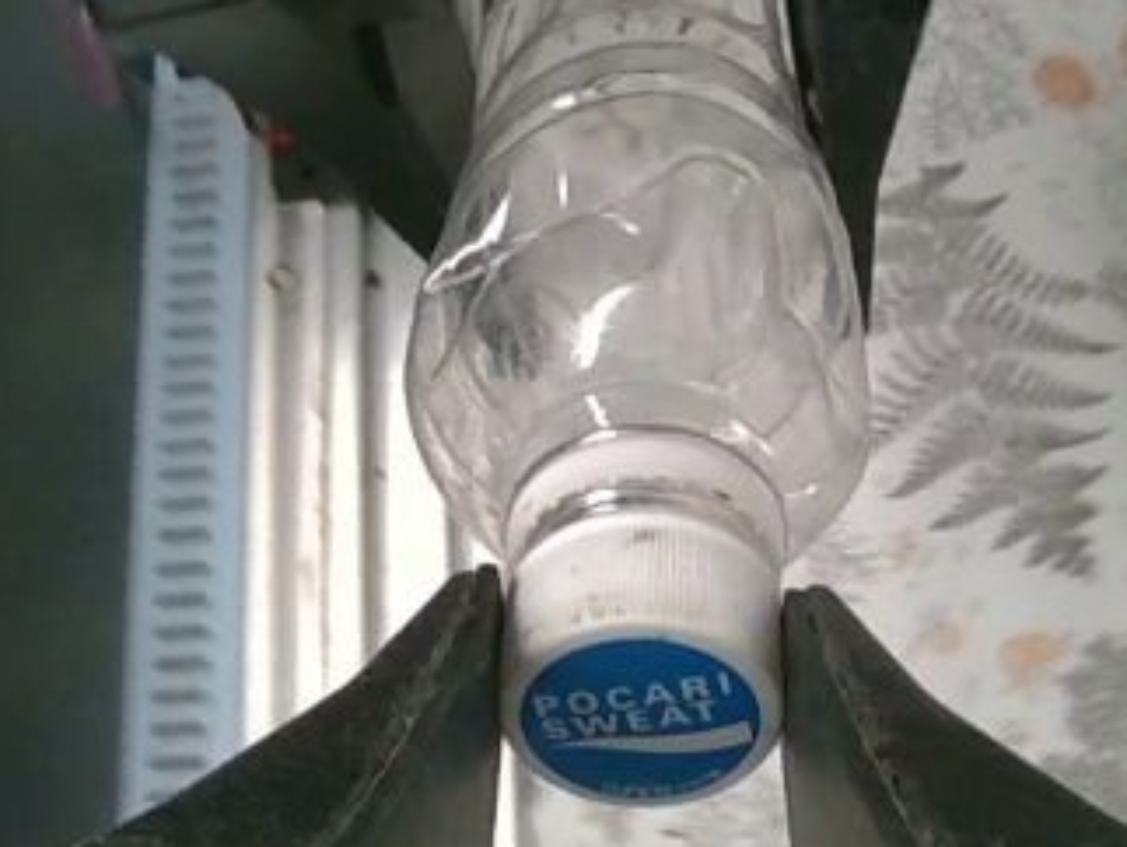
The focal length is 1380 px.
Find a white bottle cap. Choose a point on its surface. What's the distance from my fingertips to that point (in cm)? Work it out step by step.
Where the fingertips would meet: pixel (645, 609), depth ≈ 14.9 cm
White bottle cap: pixel (642, 596), depth ≈ 13.2 cm
Ahead = object depth - fingertip depth = 13.2 - 14.9 = -1.7 cm
Right of the fingertips ≈ 0.0 cm
Down from the fingertips ≈ -0.3 cm
Straight-line distance = √(ahead² + right² + down²) = √((-1.7)² + 0.0² + (-0.3)²) = 1.7 cm
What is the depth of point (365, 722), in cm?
10.0
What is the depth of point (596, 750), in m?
0.139
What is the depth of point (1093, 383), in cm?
46.8
